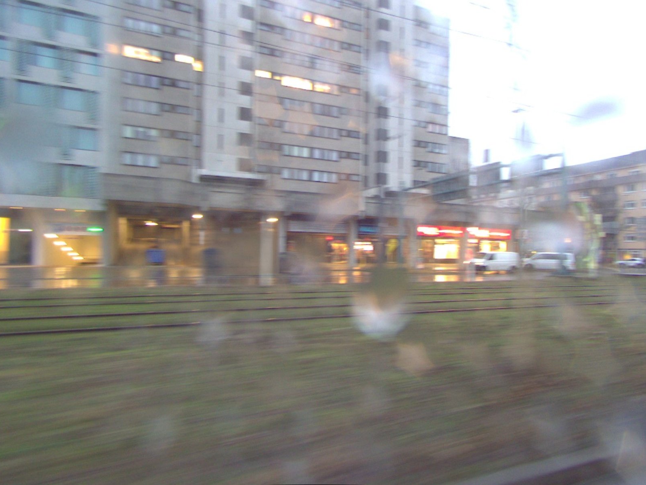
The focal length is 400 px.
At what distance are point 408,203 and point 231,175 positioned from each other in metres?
18.4

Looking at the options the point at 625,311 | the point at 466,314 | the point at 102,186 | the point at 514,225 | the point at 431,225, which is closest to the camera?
the point at 514,225

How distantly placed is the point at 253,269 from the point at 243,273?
1.51 metres

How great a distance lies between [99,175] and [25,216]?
7.89 m

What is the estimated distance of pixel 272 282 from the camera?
15.1 metres

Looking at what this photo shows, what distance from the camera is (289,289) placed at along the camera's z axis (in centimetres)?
1192

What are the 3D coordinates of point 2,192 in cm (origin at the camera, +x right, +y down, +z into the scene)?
(-2290, -343, 2808)

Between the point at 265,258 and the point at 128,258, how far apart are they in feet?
89.3

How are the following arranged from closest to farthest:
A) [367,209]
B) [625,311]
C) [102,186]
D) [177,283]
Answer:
1. [625,311]
2. [177,283]
3. [102,186]
4. [367,209]

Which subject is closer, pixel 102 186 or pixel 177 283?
pixel 177 283

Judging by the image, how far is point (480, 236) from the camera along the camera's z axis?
54026 mm

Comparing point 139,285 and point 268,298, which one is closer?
point 268,298

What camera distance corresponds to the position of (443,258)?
168 ft

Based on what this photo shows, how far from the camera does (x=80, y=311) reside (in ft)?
24.6

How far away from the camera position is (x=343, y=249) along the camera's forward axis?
46228 mm

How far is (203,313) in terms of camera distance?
25.2 feet

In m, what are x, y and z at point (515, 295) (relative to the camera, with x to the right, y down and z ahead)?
(2.20, 0.58, 4.57)

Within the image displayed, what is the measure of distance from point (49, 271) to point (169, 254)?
36.7 ft

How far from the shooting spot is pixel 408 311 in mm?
8443

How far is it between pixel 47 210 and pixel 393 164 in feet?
126

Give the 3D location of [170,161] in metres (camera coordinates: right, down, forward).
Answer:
(-16.87, -8.60, 43.72)

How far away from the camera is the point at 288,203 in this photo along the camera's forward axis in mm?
35537

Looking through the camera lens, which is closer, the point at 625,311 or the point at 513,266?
the point at 513,266
